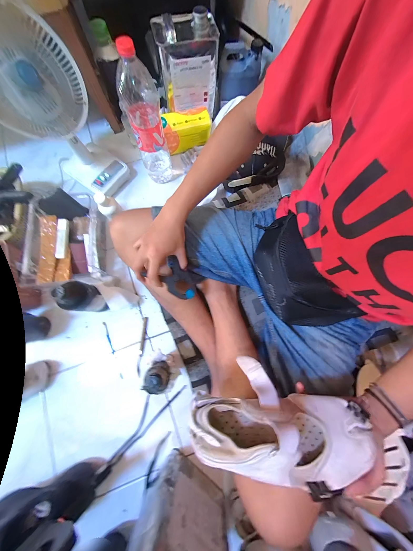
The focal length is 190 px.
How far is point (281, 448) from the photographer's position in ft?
0.727

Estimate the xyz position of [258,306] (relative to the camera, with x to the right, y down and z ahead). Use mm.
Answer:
(140, 82, 496)

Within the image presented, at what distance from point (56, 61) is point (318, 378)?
88.3cm

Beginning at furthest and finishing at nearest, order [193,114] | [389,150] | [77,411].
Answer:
[193,114], [77,411], [389,150]

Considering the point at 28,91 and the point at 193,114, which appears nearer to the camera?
the point at 28,91

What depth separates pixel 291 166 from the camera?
1.889ft

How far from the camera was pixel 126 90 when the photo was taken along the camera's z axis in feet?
1.339

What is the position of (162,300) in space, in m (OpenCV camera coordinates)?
(-0.108, 0.062, 0.458)

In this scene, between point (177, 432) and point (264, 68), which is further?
point (264, 68)

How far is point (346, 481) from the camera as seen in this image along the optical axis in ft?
0.771

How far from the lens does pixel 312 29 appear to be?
0.583 feet

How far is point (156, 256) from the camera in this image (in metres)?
0.354

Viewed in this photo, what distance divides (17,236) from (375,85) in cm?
73.9

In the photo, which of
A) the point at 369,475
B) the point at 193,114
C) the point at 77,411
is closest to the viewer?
the point at 369,475

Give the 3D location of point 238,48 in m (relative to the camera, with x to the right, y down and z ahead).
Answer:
(0.092, -0.648, 0.532)

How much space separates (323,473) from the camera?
0.245m

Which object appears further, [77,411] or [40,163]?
[40,163]

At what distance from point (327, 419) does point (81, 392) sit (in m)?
0.570

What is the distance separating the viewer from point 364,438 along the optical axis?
248mm

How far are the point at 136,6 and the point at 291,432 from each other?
1.086m

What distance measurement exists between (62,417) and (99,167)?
71.6 centimetres

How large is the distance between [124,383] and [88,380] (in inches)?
3.91

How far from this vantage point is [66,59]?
1.387 feet
